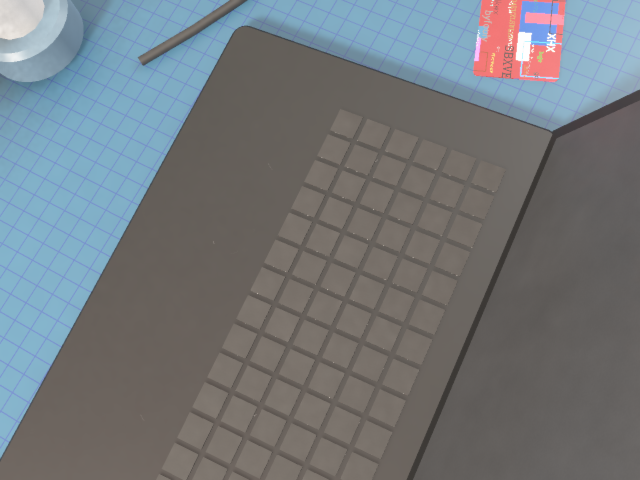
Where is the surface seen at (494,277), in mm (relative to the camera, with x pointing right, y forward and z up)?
(101, 482, -22)

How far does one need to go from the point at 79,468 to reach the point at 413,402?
196 mm

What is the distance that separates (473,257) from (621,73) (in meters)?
0.16

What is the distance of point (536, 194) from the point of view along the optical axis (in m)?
0.48

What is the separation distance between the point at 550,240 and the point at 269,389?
179 millimetres

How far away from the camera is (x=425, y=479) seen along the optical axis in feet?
1.42

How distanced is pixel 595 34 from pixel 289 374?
293 mm

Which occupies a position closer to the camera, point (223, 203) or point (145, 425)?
point (145, 425)

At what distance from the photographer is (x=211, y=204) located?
52.3 centimetres

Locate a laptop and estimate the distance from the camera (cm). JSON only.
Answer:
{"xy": [358, 293], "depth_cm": 49.2}

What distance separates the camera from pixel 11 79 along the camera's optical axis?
23.10 inches

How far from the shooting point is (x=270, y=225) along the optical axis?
514 millimetres

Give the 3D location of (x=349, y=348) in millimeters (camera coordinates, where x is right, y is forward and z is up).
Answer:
(17, 482, -63)

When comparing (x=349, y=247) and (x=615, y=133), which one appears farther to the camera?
(x=349, y=247)

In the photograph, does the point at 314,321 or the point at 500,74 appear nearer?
the point at 314,321

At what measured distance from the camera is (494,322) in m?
0.45

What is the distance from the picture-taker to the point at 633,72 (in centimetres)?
52.7

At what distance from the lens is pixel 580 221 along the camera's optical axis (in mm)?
417
